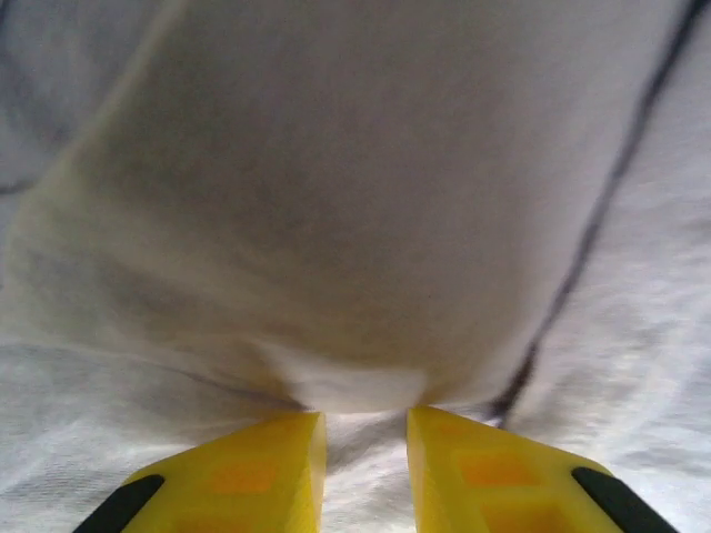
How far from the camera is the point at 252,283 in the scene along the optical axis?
0.076m

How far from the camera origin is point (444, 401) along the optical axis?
0.306 ft

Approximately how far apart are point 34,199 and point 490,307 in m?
0.079

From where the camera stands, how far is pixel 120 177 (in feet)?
0.208

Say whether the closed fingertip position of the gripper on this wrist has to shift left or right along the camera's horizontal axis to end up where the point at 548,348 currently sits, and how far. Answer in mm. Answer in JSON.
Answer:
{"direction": "right", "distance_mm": 38}

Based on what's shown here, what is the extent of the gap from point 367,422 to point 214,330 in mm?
40

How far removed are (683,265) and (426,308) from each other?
4.6 centimetres

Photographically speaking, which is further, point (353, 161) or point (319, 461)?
point (319, 461)

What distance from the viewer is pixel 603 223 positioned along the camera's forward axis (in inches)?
3.05

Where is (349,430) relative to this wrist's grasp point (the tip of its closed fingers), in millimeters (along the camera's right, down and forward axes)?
(-4, 2, 3)

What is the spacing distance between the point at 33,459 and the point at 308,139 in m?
0.086

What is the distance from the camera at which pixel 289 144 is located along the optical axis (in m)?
0.064

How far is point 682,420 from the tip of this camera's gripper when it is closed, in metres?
0.074

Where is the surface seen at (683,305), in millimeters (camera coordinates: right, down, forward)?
(60, 7, 79)

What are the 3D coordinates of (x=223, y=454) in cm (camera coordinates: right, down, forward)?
(-2.2, 3.1, 7.1)

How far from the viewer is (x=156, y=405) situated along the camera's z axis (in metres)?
0.091

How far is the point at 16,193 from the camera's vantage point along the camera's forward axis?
0.209ft

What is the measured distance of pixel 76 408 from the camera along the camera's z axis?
0.285ft

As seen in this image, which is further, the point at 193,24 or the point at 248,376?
the point at 248,376

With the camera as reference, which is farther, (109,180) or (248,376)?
(248,376)

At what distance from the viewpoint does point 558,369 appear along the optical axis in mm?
92

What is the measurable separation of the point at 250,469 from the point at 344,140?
53 mm

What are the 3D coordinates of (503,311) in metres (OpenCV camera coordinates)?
(0.029, 0.009, 0.086)
